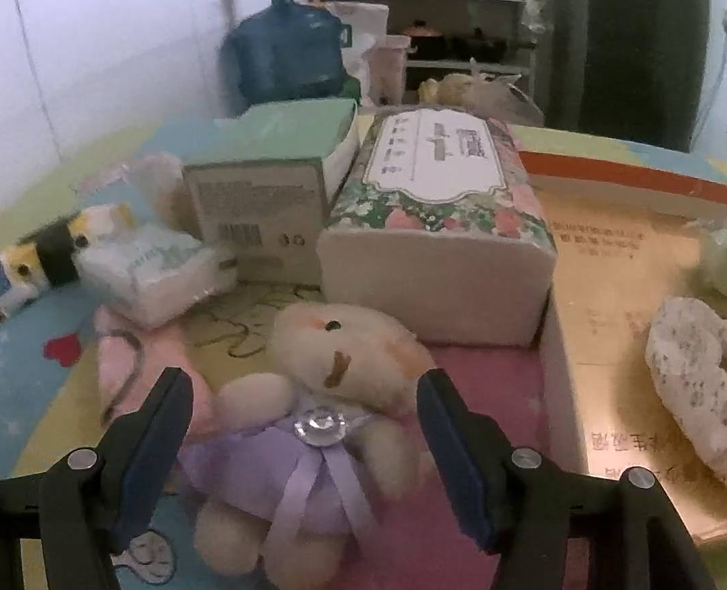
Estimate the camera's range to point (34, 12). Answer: 28.3 centimetres
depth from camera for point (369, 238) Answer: 13.8 centimetres
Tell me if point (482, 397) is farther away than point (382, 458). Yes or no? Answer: Yes
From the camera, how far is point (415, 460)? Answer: 11.9 centimetres
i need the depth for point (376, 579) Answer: 10.2 centimetres
